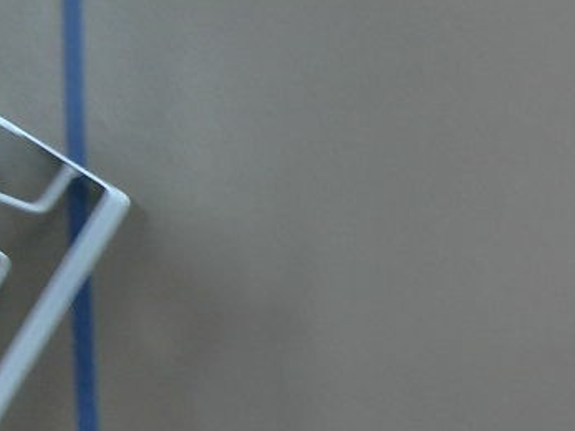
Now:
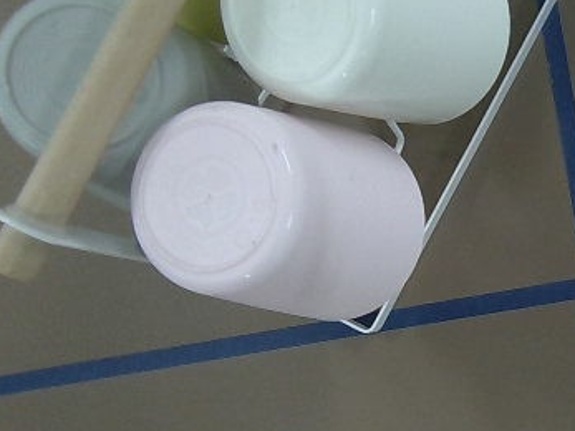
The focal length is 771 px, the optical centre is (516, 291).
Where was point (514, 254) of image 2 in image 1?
out of view
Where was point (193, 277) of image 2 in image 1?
out of view
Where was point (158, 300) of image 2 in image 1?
out of view
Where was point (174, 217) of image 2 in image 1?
out of view
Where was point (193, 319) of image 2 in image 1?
out of view
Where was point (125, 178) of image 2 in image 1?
out of view
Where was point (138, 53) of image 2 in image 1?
out of view
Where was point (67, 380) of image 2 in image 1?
out of view
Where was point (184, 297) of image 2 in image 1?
out of view
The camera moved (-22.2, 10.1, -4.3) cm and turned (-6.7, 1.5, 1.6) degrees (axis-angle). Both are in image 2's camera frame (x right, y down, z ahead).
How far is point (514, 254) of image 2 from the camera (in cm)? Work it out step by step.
Match in image 1: out of view, so can't triangulate
Depth ≈ 38.0 cm
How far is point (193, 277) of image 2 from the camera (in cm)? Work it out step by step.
Match in image 1: out of view, so can't triangulate
Depth ≈ 22.6 cm
